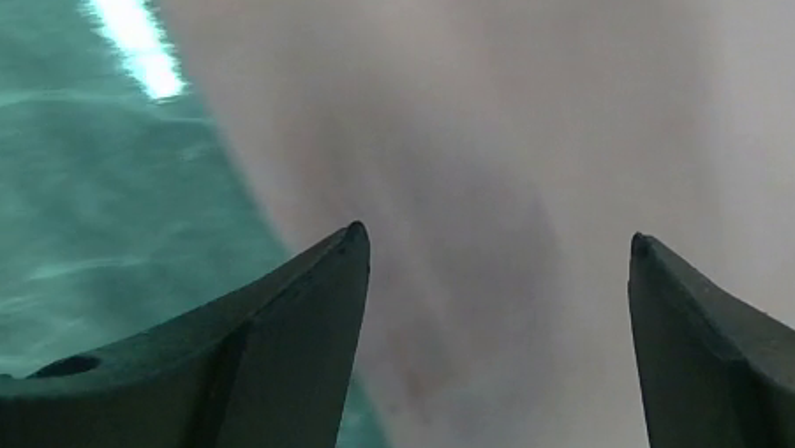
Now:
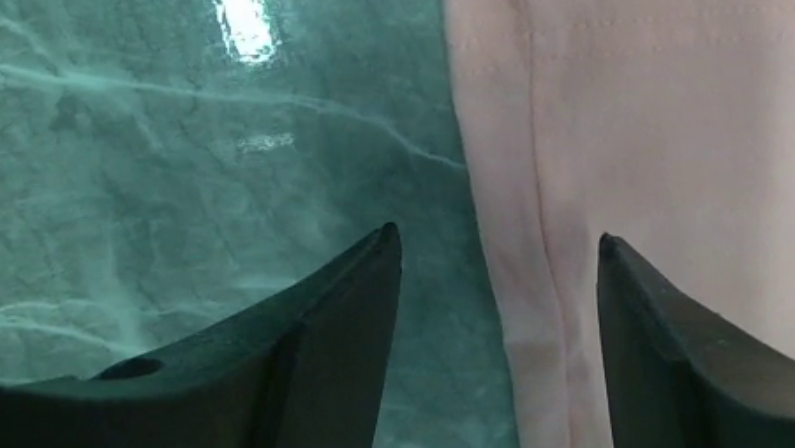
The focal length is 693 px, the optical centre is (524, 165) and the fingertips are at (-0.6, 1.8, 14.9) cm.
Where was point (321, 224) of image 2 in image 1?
[98, 204]
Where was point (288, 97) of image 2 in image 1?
[22, 95]
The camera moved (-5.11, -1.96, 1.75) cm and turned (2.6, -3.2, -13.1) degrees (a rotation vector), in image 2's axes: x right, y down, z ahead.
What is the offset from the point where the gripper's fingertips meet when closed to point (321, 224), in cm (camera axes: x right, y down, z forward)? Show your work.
In image 1: (98, 204)
Lens distortion: small
Without the rotation = (98, 204) rotated by (-2.6, 3.2, 13.1) degrees = (148, 143)
Parallax in x = 148 − 321 = -173 px
Pixels from centre = 148 − 524 = -376 px
Depth = (focal length × move right − pixels from centre × move ahead) / parallax = (693 × (-5.11) − (-376) × 1.75) / (-173) = (-3541.23 − (-658)) / (-173) = -2883.23 / (-173) = 16.7 cm
Right of the camera = (x − centre x) × depth / focal length = (321 − 524) × 16.7 / 693 = -4.9 cm
Down from the camera = (y − centre y) × depth / focal length = (224 − 165) × 16.7 / 693 = 1.4 cm
Offset = (right, down, depth) − fingertips = (-4.9, 1.4, 16.7) − (-0.6, 1.8, 14.9) = (-4.3, -0.4, 1.8) cm
Between the fingers? maybe
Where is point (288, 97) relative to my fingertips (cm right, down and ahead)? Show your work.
In image 1: (22, 95)
Lens distortion: small
Without the rotation = (22, 95) rotated by (-2.6, 3.2, 13.1) degrees = (105, 26)
Parallax in x = 105 − 288 = -183 px
Pixels from centre = 105 − 524 = -419 px
Depth = (focal length × move right − pixels from centre × move ahead) / parallax = (693 × (-5.11) − (-419) × 1.75) / (-183) = (-3541.23 − (-733.25)) / (-183) = -2807.98 / (-183) = 15.3 cm
Right of the camera = (x − centre x) × depth / focal length = (288 − 524) × 15.3 / 693 = -5.2 cm
Down from the camera = (y − centre y) × depth / focal length = (97 − 165) × 15.3 / 693 = -1.5 cm
Offset = (right, down, depth) − fingertips = (-5.2, -1.5, 15.3) − (-0.6, 1.8, 14.9) = (-4.6, -3.3, 0.4) cm
Between the fingers? no
